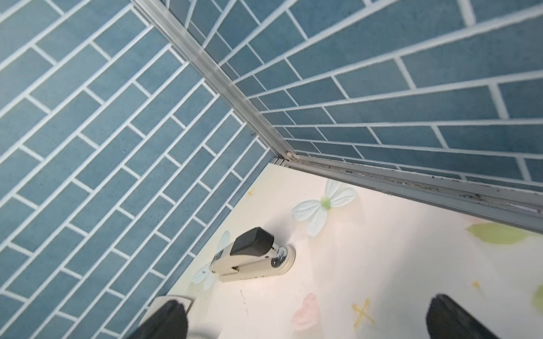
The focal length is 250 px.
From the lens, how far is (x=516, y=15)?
0.127 m

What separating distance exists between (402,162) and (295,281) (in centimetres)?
19.9

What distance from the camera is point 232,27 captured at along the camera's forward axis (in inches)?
14.07

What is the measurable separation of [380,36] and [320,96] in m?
0.137

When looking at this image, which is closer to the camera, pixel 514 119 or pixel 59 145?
pixel 514 119

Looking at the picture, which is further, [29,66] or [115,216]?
[115,216]

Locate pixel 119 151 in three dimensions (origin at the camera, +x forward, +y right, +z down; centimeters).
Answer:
(50.8, -28.5, -3.3)

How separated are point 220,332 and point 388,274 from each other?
236 mm

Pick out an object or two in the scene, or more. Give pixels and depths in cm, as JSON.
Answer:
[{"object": "white-and-black stapler", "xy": [252, 257], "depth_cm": 35.3}]

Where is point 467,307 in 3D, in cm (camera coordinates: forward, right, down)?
(18.1, 14.8, 9.7)

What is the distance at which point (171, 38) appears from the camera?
502 mm

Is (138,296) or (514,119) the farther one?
(138,296)

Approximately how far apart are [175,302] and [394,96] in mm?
242

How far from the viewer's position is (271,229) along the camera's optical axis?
0.418 m

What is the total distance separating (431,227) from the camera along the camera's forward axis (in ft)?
0.784

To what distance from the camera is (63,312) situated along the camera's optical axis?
51.1 cm

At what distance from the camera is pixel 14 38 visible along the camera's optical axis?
0.424 m

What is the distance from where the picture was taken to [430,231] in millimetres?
237
